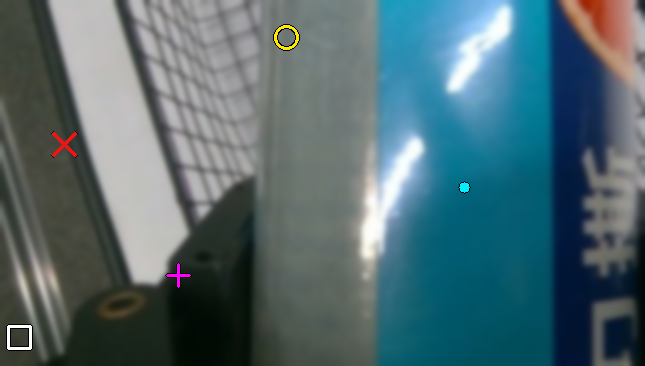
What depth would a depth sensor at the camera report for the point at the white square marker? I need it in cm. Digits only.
110
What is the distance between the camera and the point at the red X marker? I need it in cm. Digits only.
107
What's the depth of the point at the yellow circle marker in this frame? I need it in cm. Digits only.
6
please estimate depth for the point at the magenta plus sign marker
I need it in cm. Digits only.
7
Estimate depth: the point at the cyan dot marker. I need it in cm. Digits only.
5
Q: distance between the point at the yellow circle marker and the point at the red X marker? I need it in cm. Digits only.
114
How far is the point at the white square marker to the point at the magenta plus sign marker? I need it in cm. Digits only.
124
